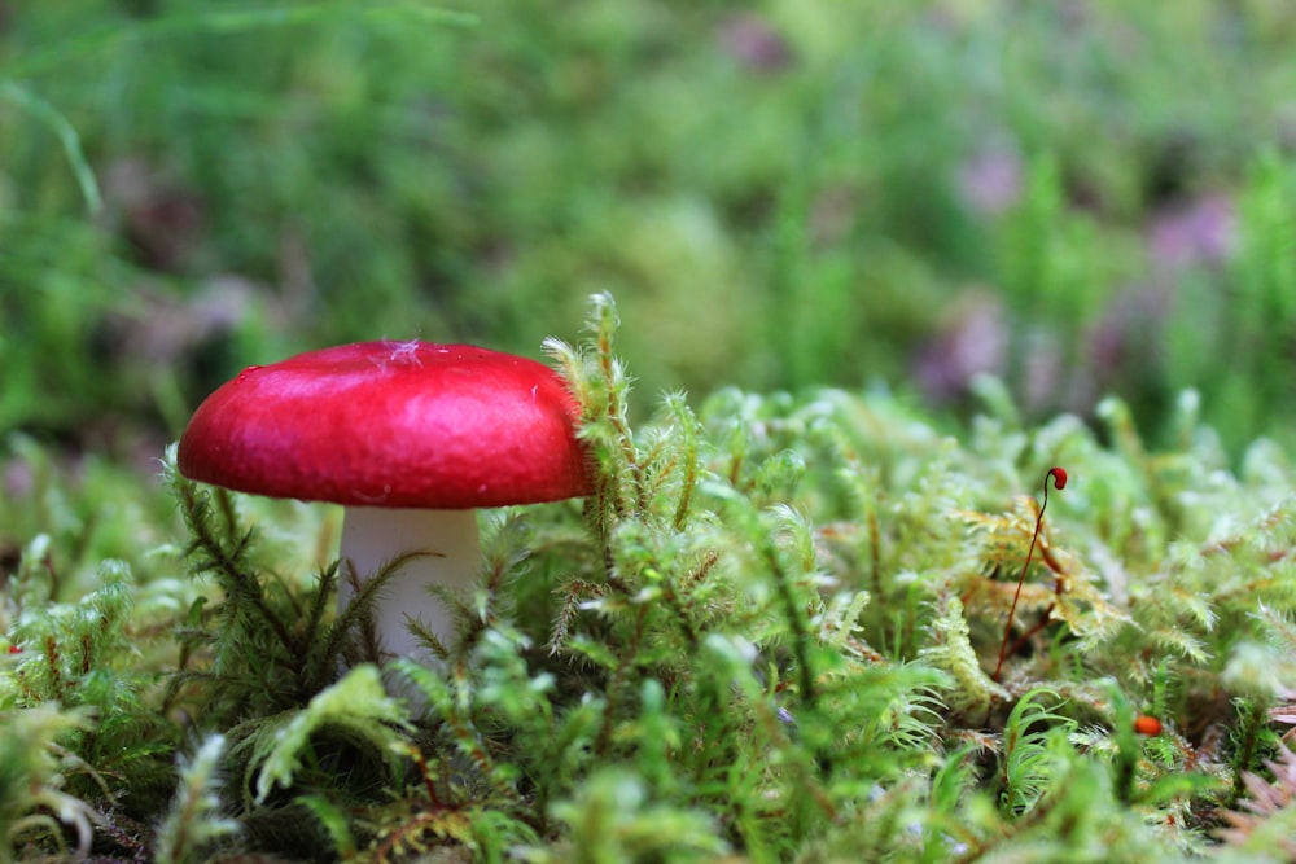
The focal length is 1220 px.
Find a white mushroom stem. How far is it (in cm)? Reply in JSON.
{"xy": [415, 573], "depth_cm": 15.3}
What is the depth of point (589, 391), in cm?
14.5
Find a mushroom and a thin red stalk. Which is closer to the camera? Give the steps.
Mushroom: pixel (395, 457), depth ≈ 12.9 cm
Thin red stalk: pixel (1025, 566), depth ≈ 15.9 cm
Depths: 12.9 < 15.9
Answer: mushroom
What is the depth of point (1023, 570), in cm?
16.9
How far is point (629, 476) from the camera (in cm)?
14.9
